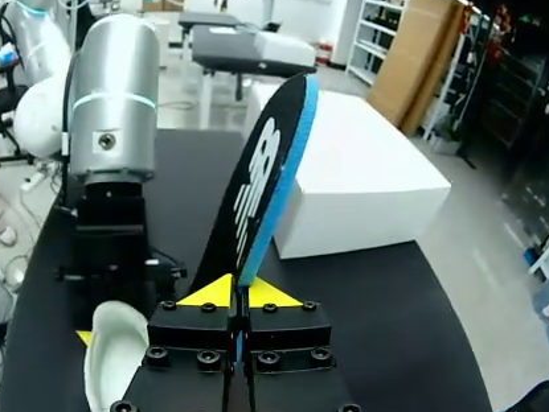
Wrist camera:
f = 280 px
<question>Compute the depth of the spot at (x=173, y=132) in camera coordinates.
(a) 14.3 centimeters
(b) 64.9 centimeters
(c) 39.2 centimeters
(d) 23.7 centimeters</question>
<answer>(b) 64.9 centimeters</answer>
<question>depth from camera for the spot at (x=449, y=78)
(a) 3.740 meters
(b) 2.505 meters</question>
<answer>(b) 2.505 meters</answer>
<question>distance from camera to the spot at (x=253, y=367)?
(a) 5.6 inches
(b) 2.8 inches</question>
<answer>(b) 2.8 inches</answer>
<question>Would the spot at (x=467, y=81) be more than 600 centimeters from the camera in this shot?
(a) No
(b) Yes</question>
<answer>(a) No</answer>
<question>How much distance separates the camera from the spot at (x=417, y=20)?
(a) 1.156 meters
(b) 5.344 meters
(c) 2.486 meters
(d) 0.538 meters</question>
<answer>(c) 2.486 meters</answer>
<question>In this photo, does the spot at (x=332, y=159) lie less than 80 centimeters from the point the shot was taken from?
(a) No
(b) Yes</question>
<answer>(b) Yes</answer>
